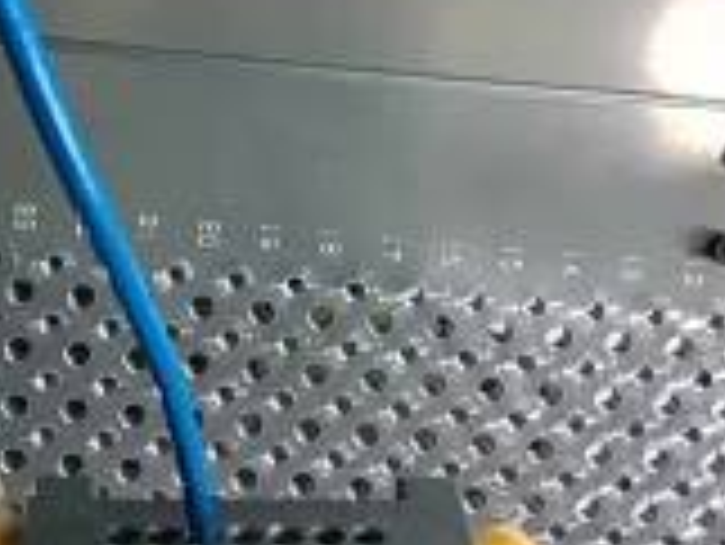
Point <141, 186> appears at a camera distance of 435 mm.
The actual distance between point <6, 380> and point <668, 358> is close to 223 mm.
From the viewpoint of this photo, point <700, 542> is 485 mm away.
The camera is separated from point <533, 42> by 437 mm.
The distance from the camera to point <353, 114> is 436 mm.
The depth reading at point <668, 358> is 467 mm.
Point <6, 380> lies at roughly 444 mm from the camera.
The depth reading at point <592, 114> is 445 mm.
